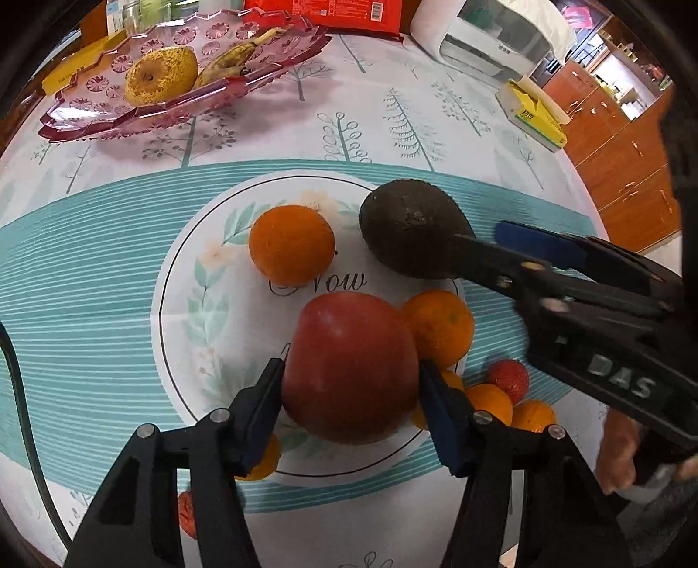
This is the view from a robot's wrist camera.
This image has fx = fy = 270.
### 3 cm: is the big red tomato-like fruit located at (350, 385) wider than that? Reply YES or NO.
YES

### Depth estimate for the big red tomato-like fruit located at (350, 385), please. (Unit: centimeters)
8.2

